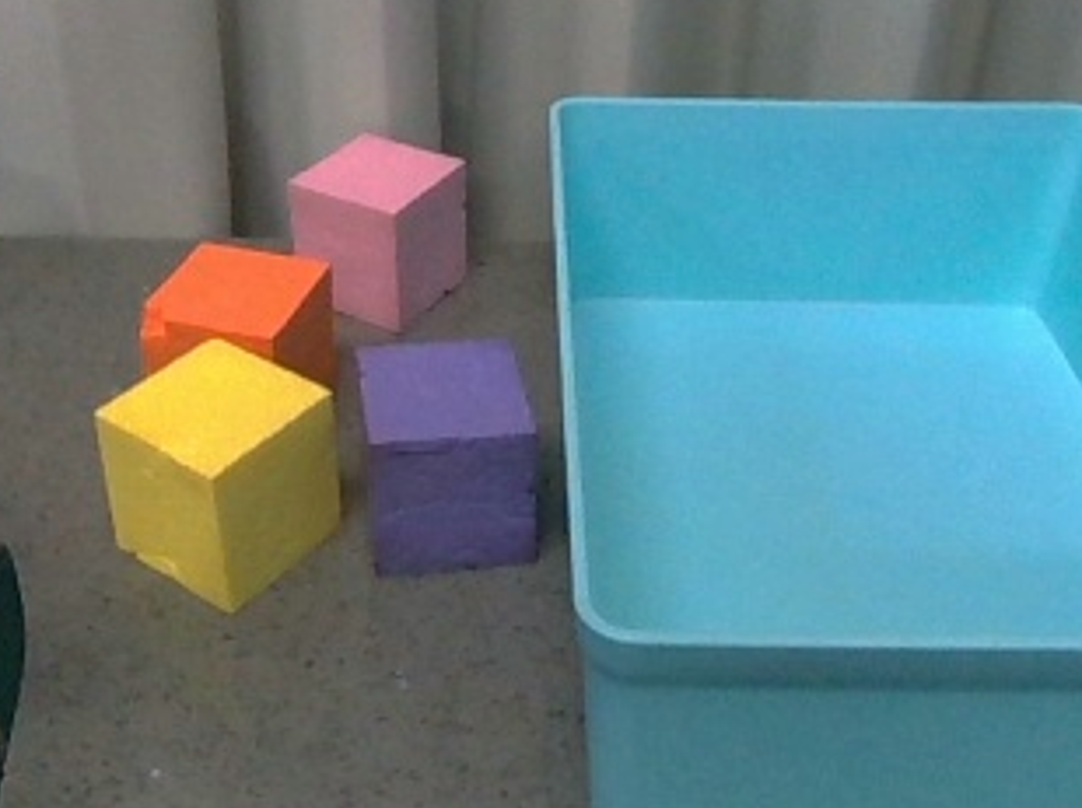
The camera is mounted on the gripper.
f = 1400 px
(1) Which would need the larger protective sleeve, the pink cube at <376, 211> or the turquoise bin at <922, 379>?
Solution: The turquoise bin
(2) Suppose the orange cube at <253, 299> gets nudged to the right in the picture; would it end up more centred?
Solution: Yes
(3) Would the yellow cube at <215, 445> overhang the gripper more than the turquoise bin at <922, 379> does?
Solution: No
